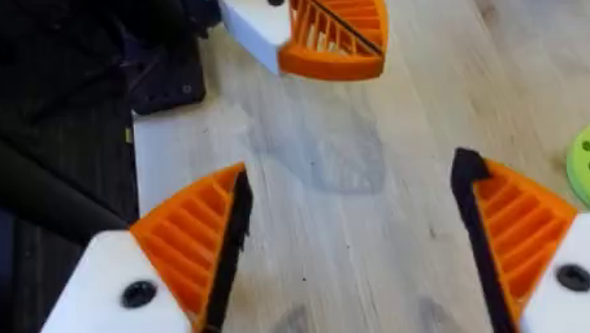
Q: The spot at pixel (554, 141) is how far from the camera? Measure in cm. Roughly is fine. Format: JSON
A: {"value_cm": 40}
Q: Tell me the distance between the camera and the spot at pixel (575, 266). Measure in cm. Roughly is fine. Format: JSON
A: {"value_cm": 12}
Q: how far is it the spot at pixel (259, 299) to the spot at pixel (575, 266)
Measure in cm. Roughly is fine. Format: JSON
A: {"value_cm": 29}
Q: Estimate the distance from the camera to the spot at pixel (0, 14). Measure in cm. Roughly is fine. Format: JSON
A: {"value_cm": 179}
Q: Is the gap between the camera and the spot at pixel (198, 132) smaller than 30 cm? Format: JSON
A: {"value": false}
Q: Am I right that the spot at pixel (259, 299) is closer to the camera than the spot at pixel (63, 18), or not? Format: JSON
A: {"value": true}
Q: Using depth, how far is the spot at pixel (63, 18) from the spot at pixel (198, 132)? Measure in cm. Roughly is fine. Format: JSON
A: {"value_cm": 154}
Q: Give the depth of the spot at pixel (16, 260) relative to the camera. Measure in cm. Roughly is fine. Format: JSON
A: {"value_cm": 139}
